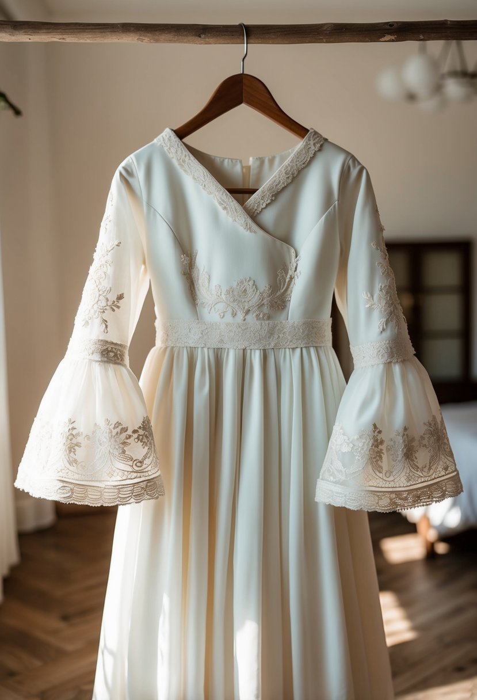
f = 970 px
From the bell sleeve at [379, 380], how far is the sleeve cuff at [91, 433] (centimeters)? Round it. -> 48
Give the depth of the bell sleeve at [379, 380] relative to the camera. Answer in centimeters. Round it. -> 161
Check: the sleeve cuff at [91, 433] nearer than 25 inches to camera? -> No.
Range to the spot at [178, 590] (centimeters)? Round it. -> 164
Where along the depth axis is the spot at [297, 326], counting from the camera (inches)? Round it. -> 66
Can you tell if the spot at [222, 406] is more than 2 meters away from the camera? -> No.
